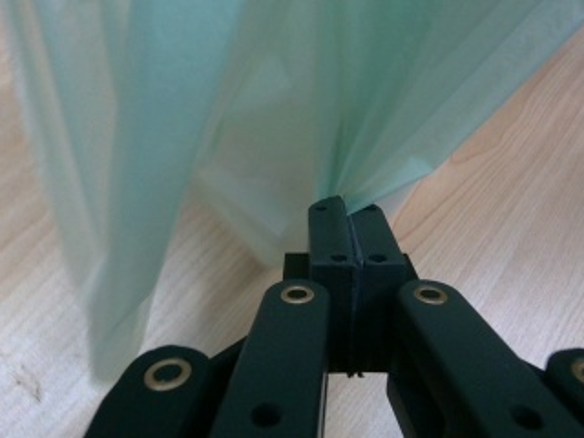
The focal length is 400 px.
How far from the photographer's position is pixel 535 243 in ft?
0.588

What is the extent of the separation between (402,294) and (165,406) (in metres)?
0.045

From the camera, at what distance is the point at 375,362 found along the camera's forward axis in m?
0.083

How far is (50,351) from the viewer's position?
145mm

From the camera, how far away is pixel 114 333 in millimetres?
142

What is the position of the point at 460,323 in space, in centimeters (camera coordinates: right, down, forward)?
(2.8, 1.7, 6.4)

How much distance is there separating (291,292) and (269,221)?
0.280 ft

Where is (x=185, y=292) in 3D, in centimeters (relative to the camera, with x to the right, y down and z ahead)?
(-4.2, 2.9, 15.9)

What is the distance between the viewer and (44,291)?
0.154 metres

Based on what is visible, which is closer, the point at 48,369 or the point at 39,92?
the point at 48,369

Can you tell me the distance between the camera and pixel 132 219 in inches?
6.43

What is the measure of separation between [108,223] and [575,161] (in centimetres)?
23.2

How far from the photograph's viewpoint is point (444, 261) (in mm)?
172

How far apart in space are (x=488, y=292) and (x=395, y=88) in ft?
0.344

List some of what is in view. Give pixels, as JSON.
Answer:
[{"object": "green bag", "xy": [265, 117]}]

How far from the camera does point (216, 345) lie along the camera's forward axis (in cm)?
15.0

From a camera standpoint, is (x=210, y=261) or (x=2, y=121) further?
(x=2, y=121)

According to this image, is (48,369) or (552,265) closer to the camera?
(48,369)
